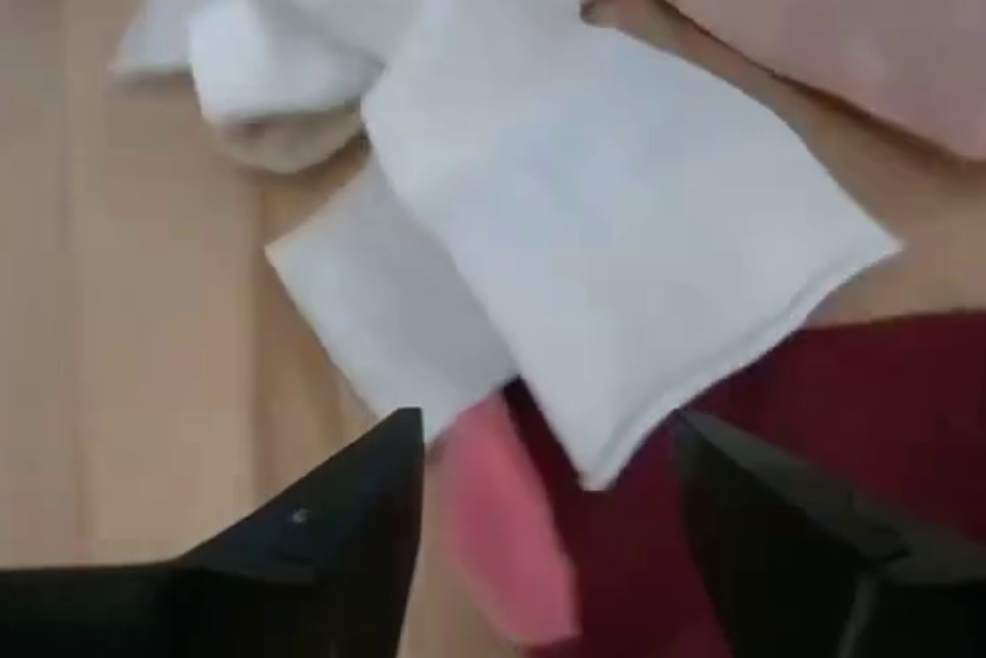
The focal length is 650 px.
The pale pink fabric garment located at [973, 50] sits 13cm from the gripper's fingertips.
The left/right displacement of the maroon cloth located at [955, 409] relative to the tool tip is 9cm right.
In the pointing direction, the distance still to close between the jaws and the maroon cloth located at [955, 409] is 3cm.
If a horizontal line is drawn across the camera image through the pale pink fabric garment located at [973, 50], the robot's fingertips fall below it.
